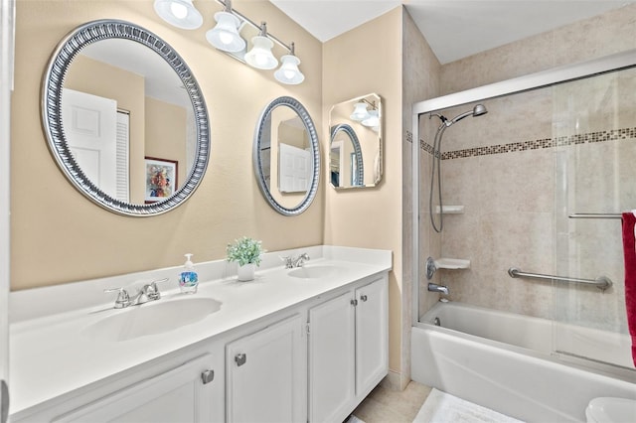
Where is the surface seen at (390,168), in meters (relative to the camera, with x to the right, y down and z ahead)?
(0.52, -0.31, 1.98)

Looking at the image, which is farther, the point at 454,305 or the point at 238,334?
the point at 454,305

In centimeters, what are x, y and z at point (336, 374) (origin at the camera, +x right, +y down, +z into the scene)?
(9, 84, 141)

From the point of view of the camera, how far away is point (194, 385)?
0.83m

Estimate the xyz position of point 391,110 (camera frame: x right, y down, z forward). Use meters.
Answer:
(0.52, -0.72, 1.98)

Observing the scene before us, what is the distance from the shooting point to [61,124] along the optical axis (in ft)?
3.43

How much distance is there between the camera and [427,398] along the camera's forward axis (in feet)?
5.92

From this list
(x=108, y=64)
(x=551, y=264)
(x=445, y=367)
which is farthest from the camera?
(x=551, y=264)

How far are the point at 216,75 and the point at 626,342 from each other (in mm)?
2699

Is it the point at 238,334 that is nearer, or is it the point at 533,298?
the point at 238,334

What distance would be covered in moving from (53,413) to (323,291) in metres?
0.94

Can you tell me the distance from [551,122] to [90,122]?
2.98 meters

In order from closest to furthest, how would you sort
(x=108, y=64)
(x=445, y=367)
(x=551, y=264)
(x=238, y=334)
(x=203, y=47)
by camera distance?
(x=238, y=334) → (x=108, y=64) → (x=203, y=47) → (x=445, y=367) → (x=551, y=264)

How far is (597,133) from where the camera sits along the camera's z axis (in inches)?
64.9

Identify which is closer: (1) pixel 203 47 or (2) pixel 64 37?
(2) pixel 64 37

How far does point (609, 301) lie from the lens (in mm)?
1589

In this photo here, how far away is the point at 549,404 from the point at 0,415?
219cm

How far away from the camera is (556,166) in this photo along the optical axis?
1.73 metres

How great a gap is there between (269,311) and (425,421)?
1.28 metres

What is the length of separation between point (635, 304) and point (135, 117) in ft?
8.01

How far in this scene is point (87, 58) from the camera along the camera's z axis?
1115 millimetres

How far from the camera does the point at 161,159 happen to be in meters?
1.35

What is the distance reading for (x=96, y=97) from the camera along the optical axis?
1137 millimetres
